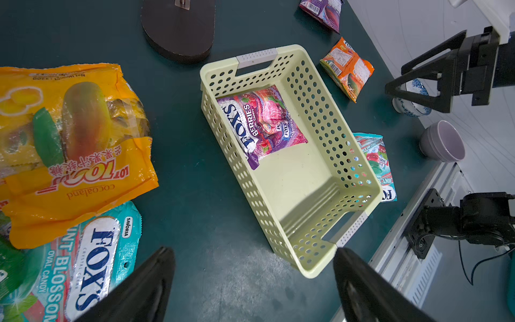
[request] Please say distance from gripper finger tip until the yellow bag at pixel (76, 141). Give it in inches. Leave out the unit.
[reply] 9.0
